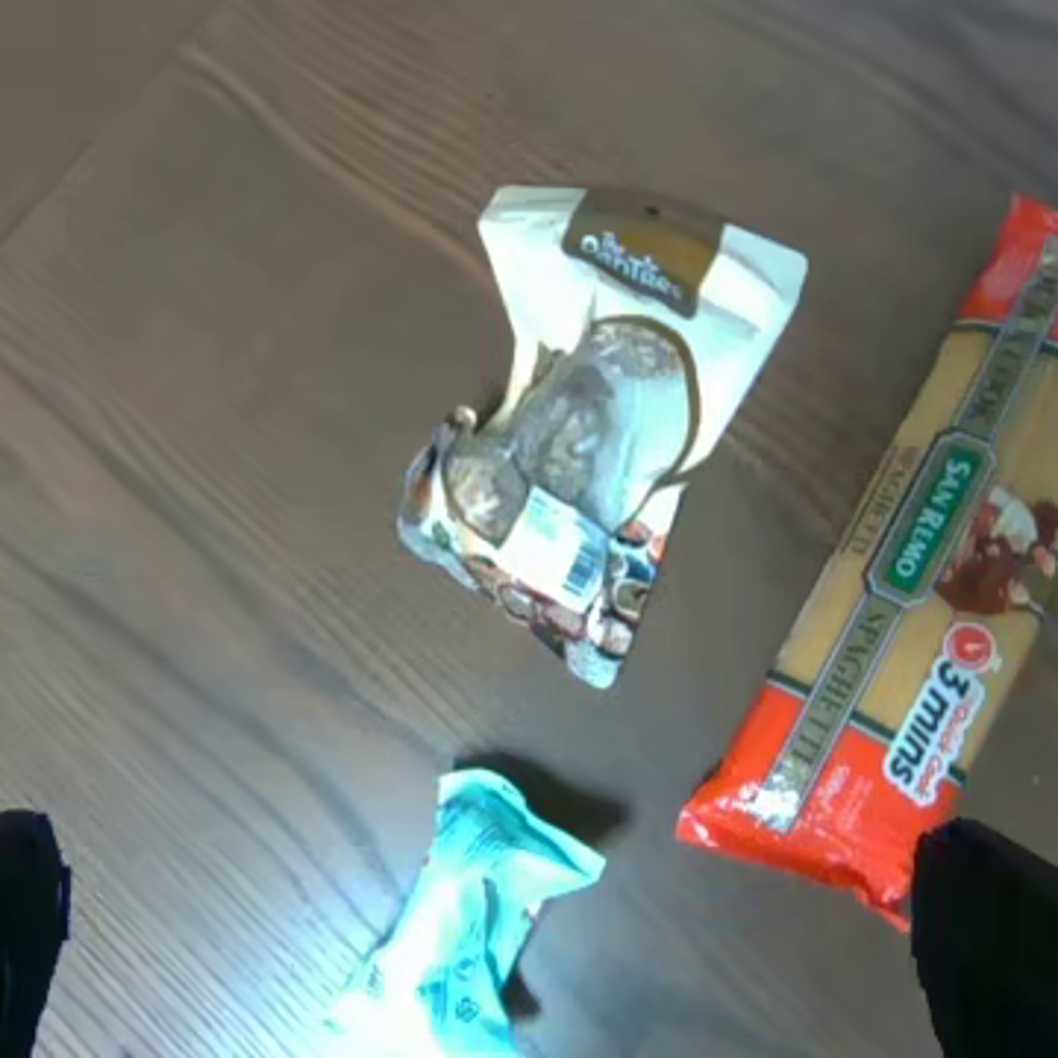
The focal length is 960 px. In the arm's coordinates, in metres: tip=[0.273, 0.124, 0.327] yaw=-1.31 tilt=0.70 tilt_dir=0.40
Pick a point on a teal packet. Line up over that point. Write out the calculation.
Teal packet: at (415, 1009)
Going straight down, the gripper lands at: (572, 783)
Gap right in the image ≈ -0.061 m
Gap up in the image ≈ -0.086 m
Image right, in the arm's axes = (cos(yaw), sin(yaw)) = (cos(-1.31), sin(-1.31)) = (0.258, -0.966)
Image up, in the arm's axes = (-sin(yaw), cos(yaw)) = (0.966, 0.258)
Move = gap right × image right + gap up × image up = -0.061 × (0.258, -0.966) + (-0.086) × (0.966, 0.258) = (-0.099, 0.037) m
Goal = tip + move = (0.273, 0.124) + (-0.099, 0.037) = (0.174, 0.161) m
Length of the move = √((-0.099)² + 0.037²) = 0.106 m
Lined up before moving (within 0.02 m)? 0.106 ≥ 0.02, so no
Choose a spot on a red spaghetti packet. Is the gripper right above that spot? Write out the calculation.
Red spaghetti packet: at (836, 783)
Going straight down, the gripper lands at: (572, 783)
Gap right in the image ≈ 0.106 m
Gap up in the image ≈ 0.002 m
Image right, in the arm's axes = (cos(yaw), sin(yaw)) = (cos(-1.31), sin(-1.31)) = (0.258, -0.966)
Image up, in the arm's axes = (-sin(yaw), cos(yaw)) = (0.966, 0.258)
Move = gap right × image right + gap up × image up = 0.106 × (0.258, -0.966) + 0.002 × (0.966, 0.258) = (0.029, -0.102) m
Goal = tip + move = (0.273, 0.124) + (0.029, -0.102) = (0.302, 0.022) m
Length of the move = √(0.029² + (-0.102)²) = 0.106 m
Lined up (within 0.02 m)? 0.106 ≥ 0.02, so no
